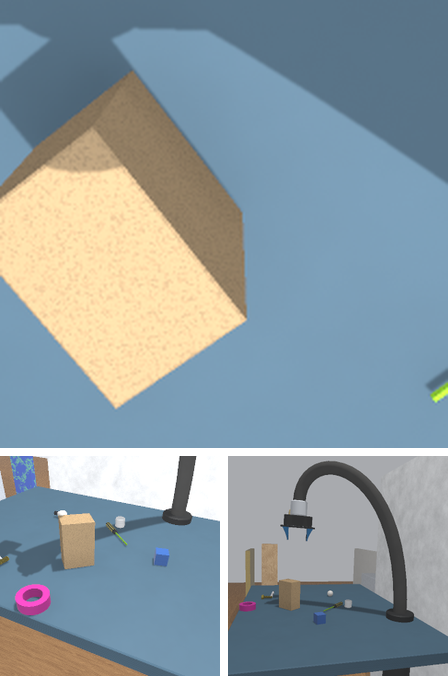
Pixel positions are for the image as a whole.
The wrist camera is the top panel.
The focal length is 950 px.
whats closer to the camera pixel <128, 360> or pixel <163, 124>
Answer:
Pixel <128, 360> is closest.
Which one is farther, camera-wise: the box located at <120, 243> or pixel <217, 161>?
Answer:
pixel <217, 161>
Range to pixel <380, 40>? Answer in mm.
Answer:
Close to 320 millimetres.
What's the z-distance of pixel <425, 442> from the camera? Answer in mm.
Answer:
Looks like 363 millimetres.
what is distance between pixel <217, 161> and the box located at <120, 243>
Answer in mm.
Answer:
About 102 millimetres.
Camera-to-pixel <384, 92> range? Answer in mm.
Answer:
That's 325 millimetres.
